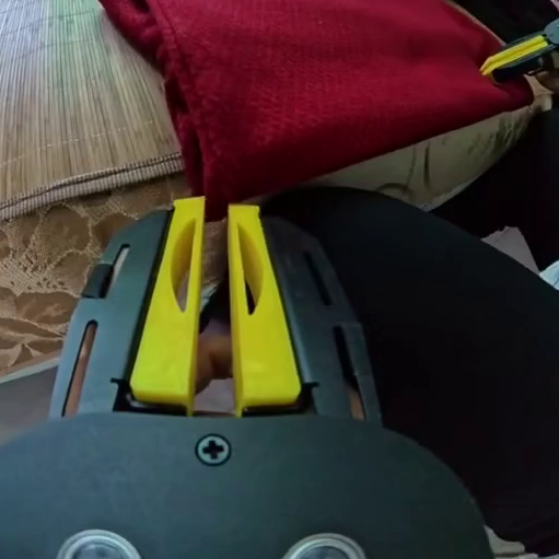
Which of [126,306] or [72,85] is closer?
[126,306]

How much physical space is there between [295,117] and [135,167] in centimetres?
13.5

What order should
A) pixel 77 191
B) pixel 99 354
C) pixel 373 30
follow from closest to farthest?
pixel 99 354 < pixel 77 191 < pixel 373 30

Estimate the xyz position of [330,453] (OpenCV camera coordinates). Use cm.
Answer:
(1.1, 3.4, 5.7)

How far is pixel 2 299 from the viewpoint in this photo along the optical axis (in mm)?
196

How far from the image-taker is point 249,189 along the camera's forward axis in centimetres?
21.6

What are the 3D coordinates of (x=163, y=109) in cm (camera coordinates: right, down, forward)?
(-10.1, -14.9, 23.2)

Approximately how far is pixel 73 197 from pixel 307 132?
19.2 cm

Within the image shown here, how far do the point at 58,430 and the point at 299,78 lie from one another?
28.8cm

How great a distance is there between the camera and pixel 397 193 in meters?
0.404

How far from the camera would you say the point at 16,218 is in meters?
0.176

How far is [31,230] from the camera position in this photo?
7.29 inches

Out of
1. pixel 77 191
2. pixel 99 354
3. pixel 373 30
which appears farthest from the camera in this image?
pixel 373 30

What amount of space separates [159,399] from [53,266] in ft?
0.691

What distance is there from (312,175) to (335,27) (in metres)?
0.203

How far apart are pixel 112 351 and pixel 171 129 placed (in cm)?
22.2

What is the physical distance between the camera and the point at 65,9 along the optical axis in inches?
9.30

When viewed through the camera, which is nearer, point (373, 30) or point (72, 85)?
point (72, 85)

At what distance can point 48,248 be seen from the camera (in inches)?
7.80

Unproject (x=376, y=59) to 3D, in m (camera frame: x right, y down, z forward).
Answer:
(0.124, -0.239, 0.288)

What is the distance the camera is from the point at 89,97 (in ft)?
0.699

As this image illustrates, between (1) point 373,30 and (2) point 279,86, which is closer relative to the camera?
(2) point 279,86

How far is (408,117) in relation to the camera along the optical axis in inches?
11.08
